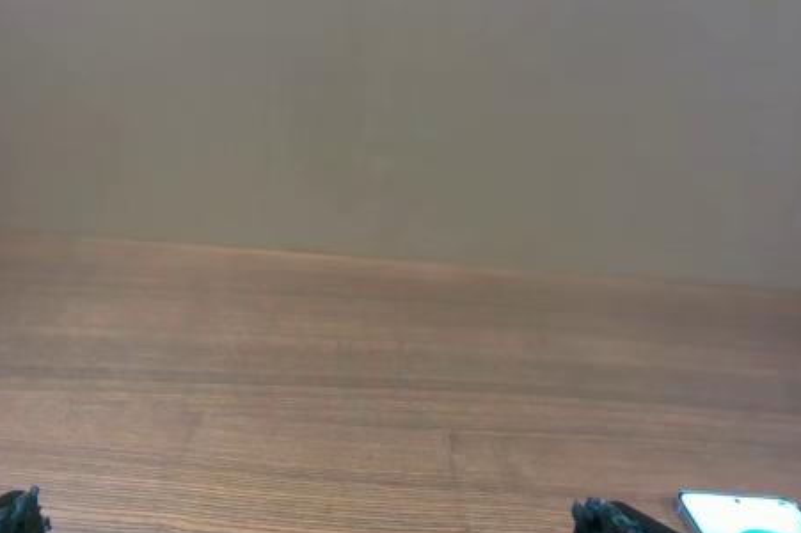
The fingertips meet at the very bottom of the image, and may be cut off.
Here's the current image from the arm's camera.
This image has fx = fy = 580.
Which way should the end effector shift to line up with the phone, left or right? Tell me briefly. The answer is right.
How far forward until the jaws are level with the phone? Tell me briefly. 0.167 meters or so.
Looking at the wrist feed, should the fingers be moved up or down to point at the phone? Tell me briefly. Shift down.
